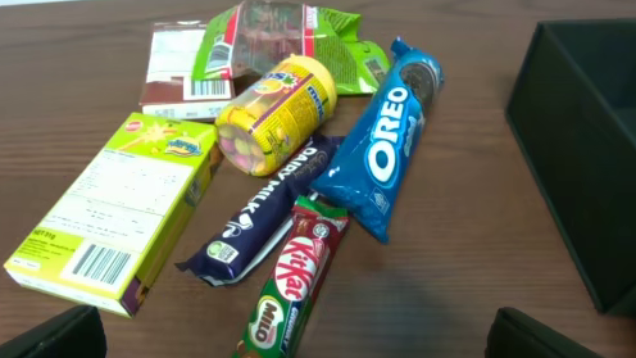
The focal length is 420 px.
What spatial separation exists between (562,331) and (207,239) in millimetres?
211

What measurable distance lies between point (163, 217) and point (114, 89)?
21.0cm

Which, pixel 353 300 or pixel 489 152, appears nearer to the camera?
pixel 353 300

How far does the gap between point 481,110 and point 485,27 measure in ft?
0.498

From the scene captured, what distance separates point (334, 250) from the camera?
25.5 cm

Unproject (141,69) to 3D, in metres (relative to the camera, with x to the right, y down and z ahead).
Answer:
(-0.183, -0.113, 0.420)

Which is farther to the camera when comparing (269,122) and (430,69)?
(430,69)

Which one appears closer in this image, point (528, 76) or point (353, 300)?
point (353, 300)

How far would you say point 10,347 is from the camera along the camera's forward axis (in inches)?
2.68

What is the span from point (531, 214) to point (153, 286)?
246mm

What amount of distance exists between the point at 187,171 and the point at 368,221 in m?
0.127

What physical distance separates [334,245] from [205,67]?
19.7 cm

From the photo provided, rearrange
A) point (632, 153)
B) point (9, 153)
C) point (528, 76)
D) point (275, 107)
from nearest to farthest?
point (632, 153), point (275, 107), point (528, 76), point (9, 153)

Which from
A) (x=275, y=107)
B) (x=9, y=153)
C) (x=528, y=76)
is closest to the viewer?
(x=275, y=107)

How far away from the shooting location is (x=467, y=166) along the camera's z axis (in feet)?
1.025

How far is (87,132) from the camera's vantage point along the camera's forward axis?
35.2cm

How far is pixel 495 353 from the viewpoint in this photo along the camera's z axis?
9.5cm

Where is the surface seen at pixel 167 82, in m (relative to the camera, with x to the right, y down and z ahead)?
(-0.126, -0.080, 0.339)

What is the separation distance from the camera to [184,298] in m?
0.242

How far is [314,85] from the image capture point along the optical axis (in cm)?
30.4

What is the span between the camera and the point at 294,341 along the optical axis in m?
0.215

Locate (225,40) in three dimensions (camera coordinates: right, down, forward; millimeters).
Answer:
(-85, -125, 373)

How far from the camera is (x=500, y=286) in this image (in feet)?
0.802
